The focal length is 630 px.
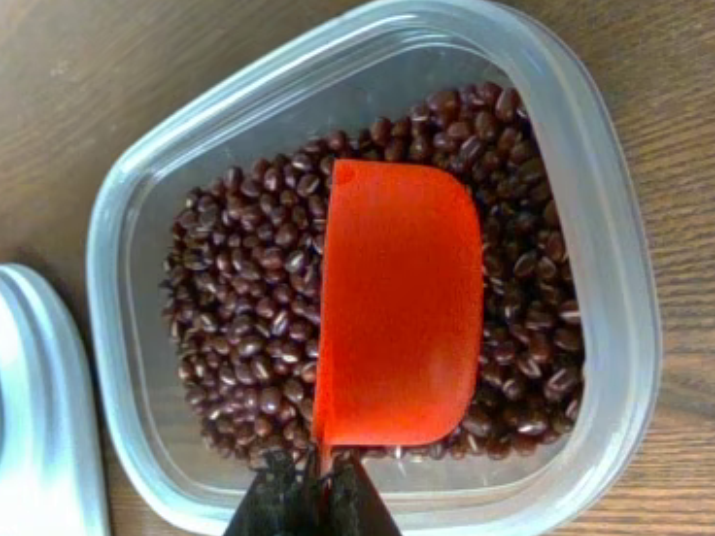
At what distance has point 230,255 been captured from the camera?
195 mm

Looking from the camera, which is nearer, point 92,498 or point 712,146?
point 712,146

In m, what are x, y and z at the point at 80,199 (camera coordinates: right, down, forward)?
(-0.154, -0.038, 0.342)

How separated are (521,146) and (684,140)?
0.163 feet

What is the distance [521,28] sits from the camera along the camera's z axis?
0.380 ft

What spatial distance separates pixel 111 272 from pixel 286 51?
0.321 feet

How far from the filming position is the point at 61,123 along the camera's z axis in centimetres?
35.3

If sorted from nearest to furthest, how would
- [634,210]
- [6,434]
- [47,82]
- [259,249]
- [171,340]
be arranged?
[634,210], [259,249], [171,340], [6,434], [47,82]

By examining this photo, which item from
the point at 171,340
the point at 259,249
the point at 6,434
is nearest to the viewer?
the point at 259,249

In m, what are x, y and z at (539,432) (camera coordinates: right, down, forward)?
(0.040, 0.036, 0.143)

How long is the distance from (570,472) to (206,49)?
23.5 centimetres

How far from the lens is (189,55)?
11.16 inches

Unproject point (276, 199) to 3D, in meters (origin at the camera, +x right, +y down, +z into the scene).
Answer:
(-0.024, -0.021, 0.186)

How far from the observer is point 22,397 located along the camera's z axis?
12.17 inches

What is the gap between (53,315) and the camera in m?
0.328

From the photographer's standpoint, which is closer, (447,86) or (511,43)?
(511,43)

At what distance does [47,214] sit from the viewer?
0.365m

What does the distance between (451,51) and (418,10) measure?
1.6 cm

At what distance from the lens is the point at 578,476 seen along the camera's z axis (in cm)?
11.3

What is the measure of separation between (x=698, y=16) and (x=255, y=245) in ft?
0.438

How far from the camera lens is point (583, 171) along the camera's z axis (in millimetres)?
111
